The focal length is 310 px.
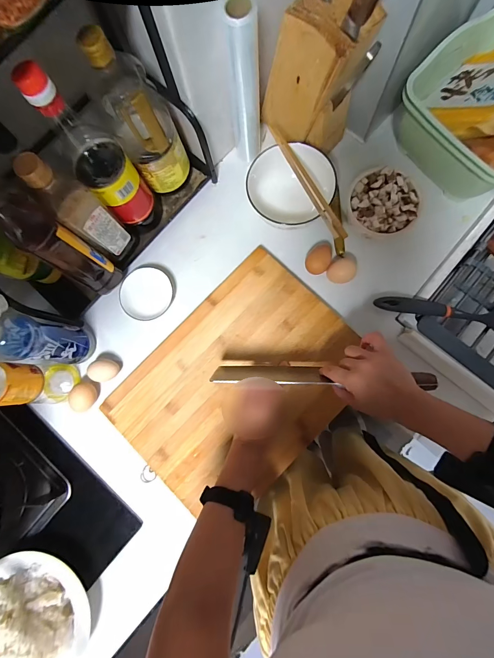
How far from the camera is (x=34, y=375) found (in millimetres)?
476

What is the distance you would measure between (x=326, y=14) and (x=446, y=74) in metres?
0.291

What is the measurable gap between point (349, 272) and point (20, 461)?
0.682 meters

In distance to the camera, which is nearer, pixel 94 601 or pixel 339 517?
pixel 339 517

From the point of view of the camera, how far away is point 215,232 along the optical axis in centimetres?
60.2

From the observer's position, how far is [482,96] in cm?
47.1

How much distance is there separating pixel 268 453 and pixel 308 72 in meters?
0.584

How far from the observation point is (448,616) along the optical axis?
22.2cm

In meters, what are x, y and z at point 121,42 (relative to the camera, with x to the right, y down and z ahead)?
(-0.186, -0.426, 0.458)

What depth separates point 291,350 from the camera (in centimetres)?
54.4

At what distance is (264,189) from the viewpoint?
0.645 m

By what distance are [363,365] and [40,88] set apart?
0.490m

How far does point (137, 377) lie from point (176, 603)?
345mm

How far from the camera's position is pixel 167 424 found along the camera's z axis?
1.767ft

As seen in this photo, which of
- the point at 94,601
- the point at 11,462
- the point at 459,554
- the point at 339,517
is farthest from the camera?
the point at 11,462

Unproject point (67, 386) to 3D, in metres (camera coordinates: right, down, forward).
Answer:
(-0.332, 0.106, 0.571)

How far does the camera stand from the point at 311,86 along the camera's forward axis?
0.465 metres

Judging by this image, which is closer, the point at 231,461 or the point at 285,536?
the point at 285,536

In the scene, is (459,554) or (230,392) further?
(230,392)

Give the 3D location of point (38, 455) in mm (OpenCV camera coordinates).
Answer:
(-372, 225, 549)

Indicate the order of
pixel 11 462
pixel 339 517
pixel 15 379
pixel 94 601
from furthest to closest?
pixel 11 462, pixel 94 601, pixel 15 379, pixel 339 517

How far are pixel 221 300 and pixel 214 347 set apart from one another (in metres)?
0.087

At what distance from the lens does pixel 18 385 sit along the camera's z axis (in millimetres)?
444
